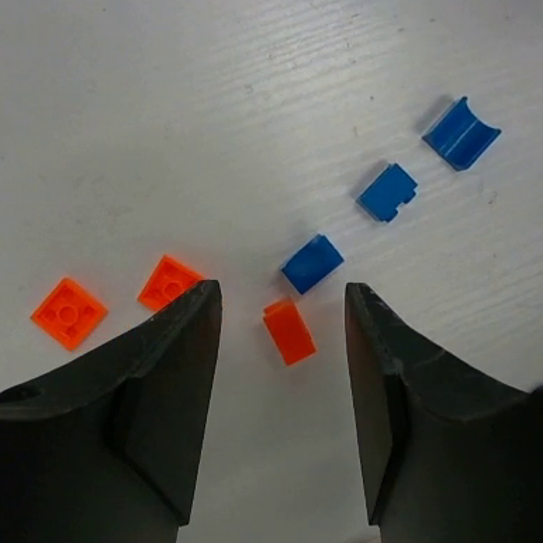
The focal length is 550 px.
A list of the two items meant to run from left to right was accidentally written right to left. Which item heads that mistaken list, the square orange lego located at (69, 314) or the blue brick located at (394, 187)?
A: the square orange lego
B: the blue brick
B
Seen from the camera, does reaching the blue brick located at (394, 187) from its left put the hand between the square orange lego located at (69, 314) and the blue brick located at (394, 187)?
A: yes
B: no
A
